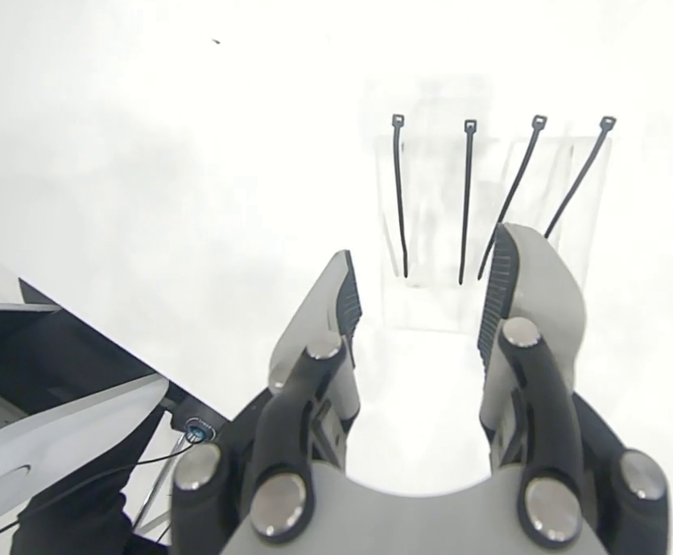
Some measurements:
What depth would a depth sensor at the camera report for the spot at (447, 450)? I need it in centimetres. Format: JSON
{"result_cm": 25.2}
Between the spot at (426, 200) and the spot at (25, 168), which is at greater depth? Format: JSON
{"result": "spot at (25, 168)"}
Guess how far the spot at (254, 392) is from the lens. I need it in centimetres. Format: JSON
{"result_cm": 29.1}
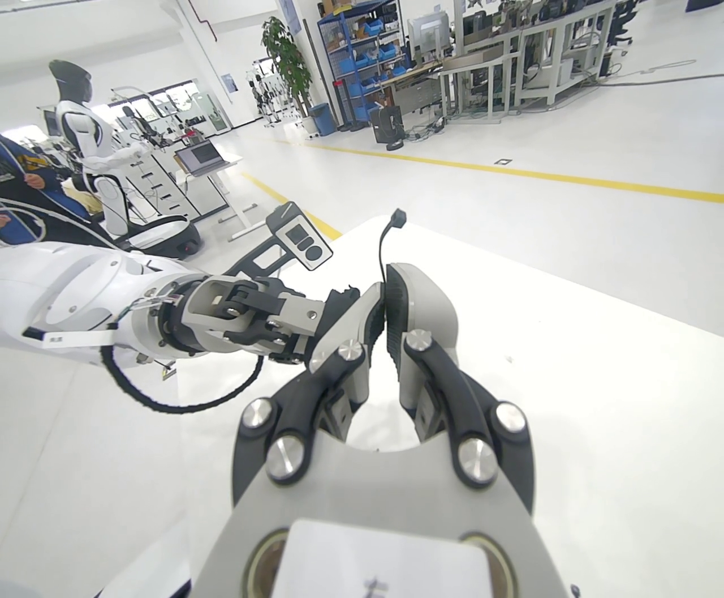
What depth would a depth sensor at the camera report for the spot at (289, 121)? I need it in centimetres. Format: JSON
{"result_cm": 590.1}
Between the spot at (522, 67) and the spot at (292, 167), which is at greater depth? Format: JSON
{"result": "spot at (292, 167)"}
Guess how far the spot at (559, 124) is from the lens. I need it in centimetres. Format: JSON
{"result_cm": 266.8}
